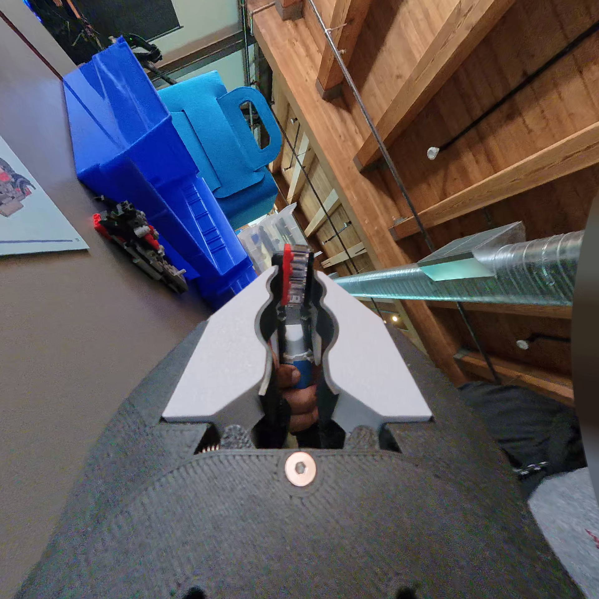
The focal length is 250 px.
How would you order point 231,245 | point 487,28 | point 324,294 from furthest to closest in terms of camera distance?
point 487,28
point 231,245
point 324,294

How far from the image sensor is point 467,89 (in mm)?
2329

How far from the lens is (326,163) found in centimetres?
400.9

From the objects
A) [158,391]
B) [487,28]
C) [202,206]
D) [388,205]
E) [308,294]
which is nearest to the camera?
[158,391]

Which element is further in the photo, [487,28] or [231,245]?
[487,28]

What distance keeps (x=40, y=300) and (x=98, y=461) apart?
4.37 inches

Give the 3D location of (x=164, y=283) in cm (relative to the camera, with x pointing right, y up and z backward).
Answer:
(-15.9, 1.9, -29.6)

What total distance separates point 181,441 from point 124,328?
148 mm

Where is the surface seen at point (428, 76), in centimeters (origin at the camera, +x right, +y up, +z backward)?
(116.8, 202.1, -227.5)

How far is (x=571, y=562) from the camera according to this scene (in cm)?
17.5

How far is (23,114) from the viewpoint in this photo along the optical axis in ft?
0.665

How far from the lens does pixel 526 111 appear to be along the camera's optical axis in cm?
203.5

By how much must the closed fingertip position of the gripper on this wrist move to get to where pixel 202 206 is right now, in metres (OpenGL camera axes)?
(-0.185, 0.160, -0.323)

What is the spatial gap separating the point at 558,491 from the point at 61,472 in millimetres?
348

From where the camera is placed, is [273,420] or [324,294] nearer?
[324,294]

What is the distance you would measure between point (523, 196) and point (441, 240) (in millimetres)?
1117

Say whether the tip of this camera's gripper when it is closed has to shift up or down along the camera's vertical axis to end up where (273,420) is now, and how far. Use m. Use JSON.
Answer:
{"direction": "down", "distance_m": 0.108}

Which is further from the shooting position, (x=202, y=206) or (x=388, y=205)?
(x=388, y=205)

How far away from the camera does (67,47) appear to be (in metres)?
2.383

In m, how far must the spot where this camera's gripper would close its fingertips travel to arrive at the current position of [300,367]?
0.120

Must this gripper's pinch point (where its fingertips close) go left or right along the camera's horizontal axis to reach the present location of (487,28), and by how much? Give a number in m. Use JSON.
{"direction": "right", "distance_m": 1.436}

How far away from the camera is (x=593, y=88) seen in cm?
167.1

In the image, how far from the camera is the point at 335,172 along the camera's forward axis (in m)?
3.935

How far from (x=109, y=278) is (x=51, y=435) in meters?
0.127

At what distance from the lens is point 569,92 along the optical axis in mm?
1775

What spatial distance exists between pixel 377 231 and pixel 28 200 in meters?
4.254

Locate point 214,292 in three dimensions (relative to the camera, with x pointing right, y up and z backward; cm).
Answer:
(-14.0, 1.1, -41.5)
